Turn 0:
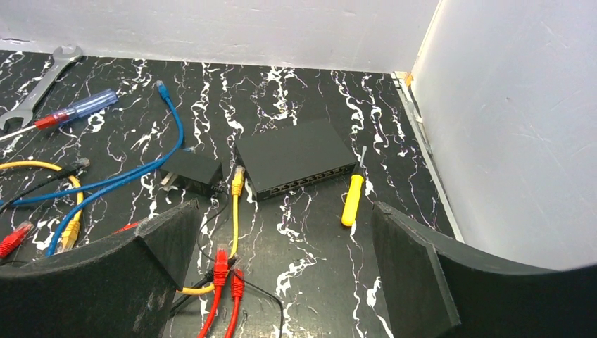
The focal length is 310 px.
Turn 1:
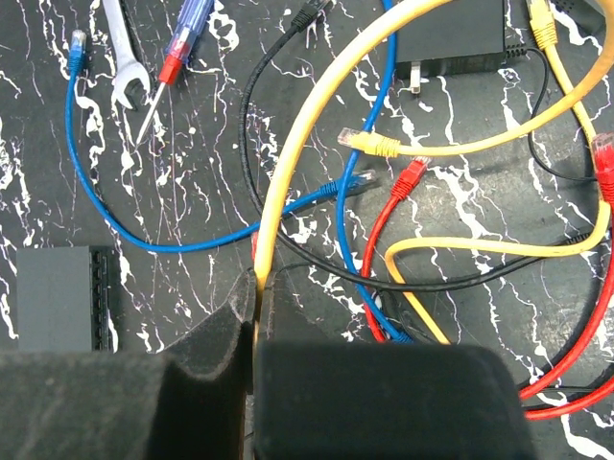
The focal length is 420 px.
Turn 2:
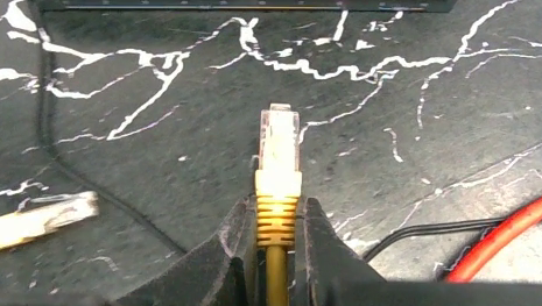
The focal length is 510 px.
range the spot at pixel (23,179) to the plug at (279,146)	0.090 meters.
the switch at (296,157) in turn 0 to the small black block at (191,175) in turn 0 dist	0.147 meters.
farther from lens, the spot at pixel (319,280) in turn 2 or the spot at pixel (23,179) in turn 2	The spot at pixel (23,179) in turn 2.
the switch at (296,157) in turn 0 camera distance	0.448 meters.
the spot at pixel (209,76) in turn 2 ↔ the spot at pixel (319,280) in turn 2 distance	0.117 meters.
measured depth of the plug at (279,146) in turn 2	0.150 meters.
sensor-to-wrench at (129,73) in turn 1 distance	0.403 meters.
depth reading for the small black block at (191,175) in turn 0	0.400 meters.
